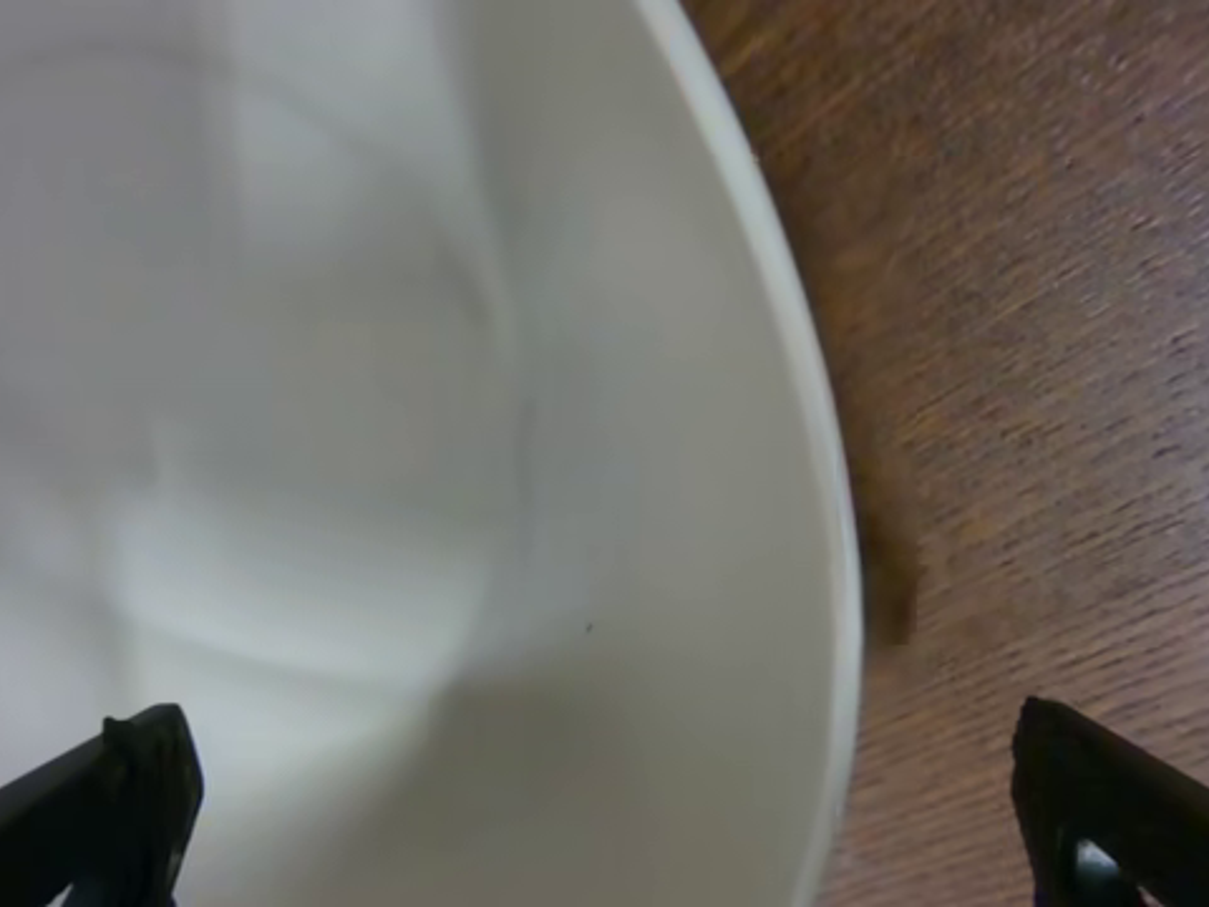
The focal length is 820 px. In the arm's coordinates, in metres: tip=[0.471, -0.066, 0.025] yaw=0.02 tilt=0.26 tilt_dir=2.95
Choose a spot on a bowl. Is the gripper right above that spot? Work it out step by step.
Bowl: pixel (293, 379)
Where the gripper would land: (638, 613)
Error right in the picture ~ -0.054 m
Error up in the picture ~ 0.032 m
Picture right, in the arm's axes = (cos(yaw), sin(yaw)) = (cos(0.02), sin(0.02)) = (1.000, 0.020)
Picture up, in the arm's axes = (-sin(yaw), cos(yaw)) = (-0.020, 1.000)
Move = error right * picture right + error up * picture up = -0.054 * (1.000, 0.020) + 0.032 * (-0.020, 1.000) = (-0.055, 0.031) m
New position = tip + move = (0.471, -0.066) + (-0.055, 0.031) = (0.416, -0.035) m
Distance to move = sqrt((-0.055)**2 + 0.031**2) = 0.063 m
Lined up (within 0.02 m)? 0.063 >= 0.02, so no
